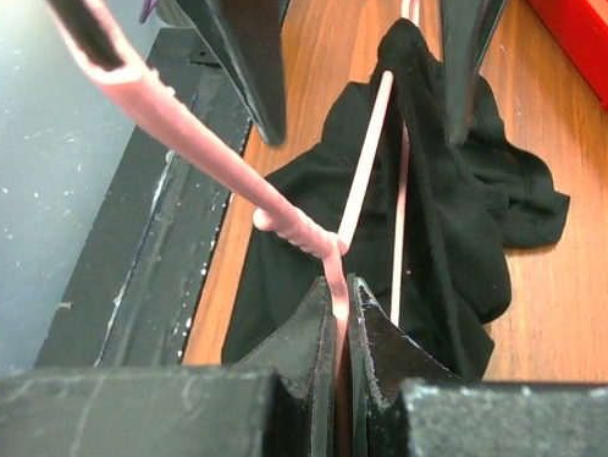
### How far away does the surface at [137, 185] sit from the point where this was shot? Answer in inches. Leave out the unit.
17.1

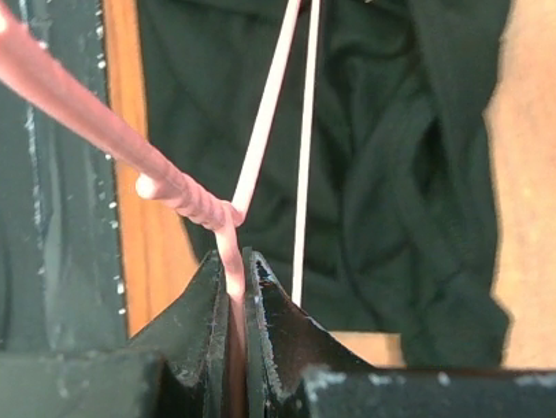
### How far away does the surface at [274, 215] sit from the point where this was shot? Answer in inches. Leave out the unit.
12.3

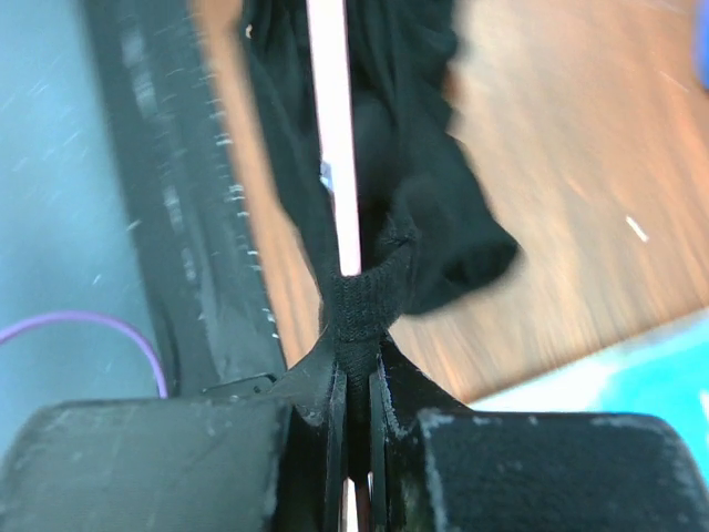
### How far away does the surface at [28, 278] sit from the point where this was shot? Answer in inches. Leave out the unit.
16.2

